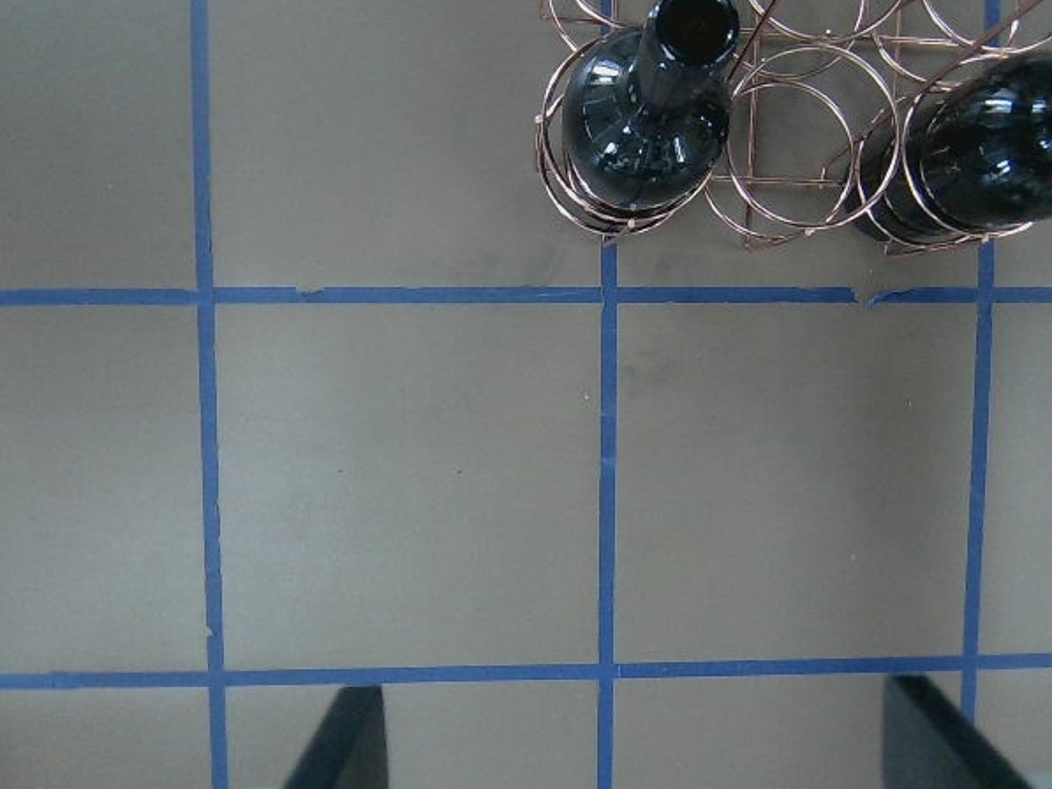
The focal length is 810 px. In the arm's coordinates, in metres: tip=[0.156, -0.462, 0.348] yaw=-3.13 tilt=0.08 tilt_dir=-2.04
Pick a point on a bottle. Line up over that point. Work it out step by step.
Bottle: at (647, 101)
Where the gripper would land: (570, 475)
Offset right in the image: about 0.023 m
Offset up in the image: about 0.162 m
Image right, in the arm's axes = (cos(yaw), sin(yaw)) = (cos(-3.13), sin(-3.13)) = (-1.000, -0.012)
Image up, in the arm's axes = (-sin(yaw), cos(yaw)) = (0.012, -1.000)
Move = offset right * image right + offset up * image up = 0.023 * (-1.000, -0.012) + 0.162 * (0.012, -1.000) = (-0.021, -0.162) m
Goal = tip + move = (0.156, -0.462) + (-0.021, -0.162) = (0.135, -0.624) m
Distance to move = sqrt((-0.021)^2 + (-0.162)^2) = 0.163 m
Lined up before moving (within 0.02 m)? 0.163 >= 0.02, so no
